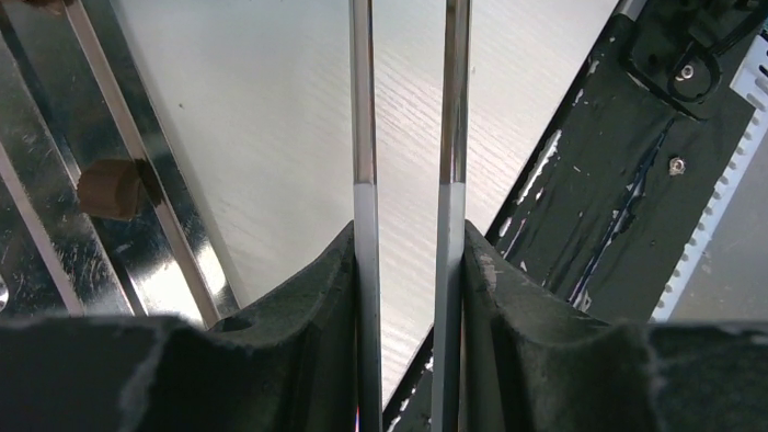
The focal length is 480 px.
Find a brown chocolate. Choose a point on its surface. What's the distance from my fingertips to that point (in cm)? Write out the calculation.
Where the fingertips would meet: pixel (411, 230), depth ≈ 14.9 cm
Brown chocolate: pixel (111, 182), depth ≈ 18.8 cm
Ahead = object depth − fingertip depth = 18.8 − 14.9 = 3.9 cm
Right of the fingertips ≈ -12.0 cm
Down from the fingertips ≈ -1.4 cm
Distance = √(ahead² + right² + down²) = √(3.9² + (-12.0)² + (-1.4)²) = 12.7 cm
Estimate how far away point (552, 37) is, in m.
0.261
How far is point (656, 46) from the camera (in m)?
0.268
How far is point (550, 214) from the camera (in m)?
0.265
